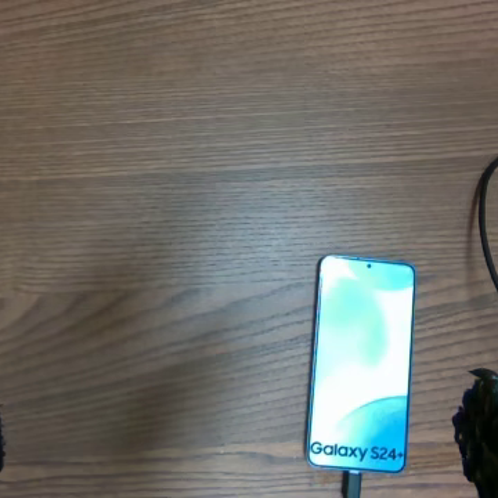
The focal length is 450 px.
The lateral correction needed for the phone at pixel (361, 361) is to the right.
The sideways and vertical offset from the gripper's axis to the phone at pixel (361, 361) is 11.0 cm right and 15.4 cm down.
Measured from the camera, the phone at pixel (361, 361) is 34.1 cm away.
